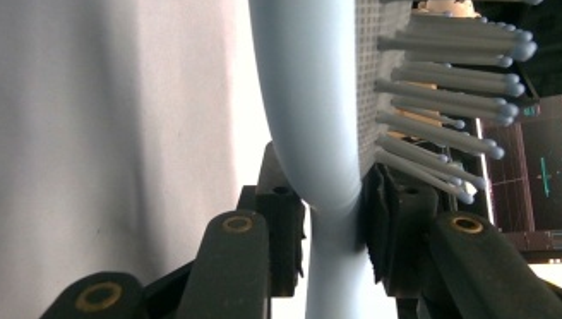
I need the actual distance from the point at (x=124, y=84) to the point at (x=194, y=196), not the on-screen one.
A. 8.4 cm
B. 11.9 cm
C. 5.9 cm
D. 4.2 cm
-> D
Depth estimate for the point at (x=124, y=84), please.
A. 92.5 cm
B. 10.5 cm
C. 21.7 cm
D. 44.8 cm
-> B
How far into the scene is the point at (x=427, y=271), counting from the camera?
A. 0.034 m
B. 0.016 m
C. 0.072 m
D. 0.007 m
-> C
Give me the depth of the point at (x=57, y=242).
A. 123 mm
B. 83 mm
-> B
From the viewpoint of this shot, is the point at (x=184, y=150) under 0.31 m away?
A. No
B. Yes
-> B
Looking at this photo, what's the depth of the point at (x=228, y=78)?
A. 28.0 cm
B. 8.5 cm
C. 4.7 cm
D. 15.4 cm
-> D
